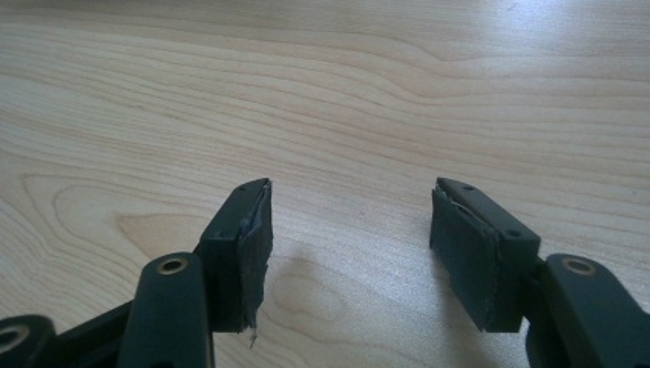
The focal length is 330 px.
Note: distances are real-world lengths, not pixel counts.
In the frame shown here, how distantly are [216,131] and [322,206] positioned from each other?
69mm

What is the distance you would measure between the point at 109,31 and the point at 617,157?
294 mm

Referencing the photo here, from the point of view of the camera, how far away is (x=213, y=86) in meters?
0.176

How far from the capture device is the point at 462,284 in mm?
80

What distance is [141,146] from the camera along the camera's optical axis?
0.535ft

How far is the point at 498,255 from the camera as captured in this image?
6.7 cm

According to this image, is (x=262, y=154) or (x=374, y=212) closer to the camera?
(x=374, y=212)

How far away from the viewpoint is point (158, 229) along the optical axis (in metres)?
0.134

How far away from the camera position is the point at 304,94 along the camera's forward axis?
0.524ft

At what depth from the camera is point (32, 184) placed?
163mm

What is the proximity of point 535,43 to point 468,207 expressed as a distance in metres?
0.116

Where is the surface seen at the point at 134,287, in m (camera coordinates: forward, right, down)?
(0.123, -0.071, 0.039)

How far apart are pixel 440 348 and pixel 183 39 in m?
0.215

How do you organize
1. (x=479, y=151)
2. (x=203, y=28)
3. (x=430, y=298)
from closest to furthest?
1. (x=430, y=298)
2. (x=479, y=151)
3. (x=203, y=28)

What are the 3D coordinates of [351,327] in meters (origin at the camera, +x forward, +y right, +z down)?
(0.101, 0.008, 0.044)

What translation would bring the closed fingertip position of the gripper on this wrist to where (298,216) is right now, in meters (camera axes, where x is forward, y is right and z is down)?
(0.013, -0.019, 0.006)

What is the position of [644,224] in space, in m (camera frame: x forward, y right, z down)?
(0.101, 0.098, 0.013)

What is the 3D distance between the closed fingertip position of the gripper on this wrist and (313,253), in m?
0.022

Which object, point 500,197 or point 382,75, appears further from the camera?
point 382,75

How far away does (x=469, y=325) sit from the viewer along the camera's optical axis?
0.315ft

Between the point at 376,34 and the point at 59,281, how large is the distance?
18.1 cm

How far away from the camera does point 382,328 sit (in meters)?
0.100

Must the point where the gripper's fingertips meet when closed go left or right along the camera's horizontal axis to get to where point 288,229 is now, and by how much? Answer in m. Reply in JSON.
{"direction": "left", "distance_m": 0.022}

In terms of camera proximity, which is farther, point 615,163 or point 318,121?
point 318,121

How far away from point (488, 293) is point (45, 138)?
0.729ft

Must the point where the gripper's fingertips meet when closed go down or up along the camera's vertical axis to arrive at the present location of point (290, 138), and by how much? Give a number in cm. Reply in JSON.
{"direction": "up", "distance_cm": 2.6}

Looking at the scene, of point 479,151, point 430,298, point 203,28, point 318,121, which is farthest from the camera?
point 203,28
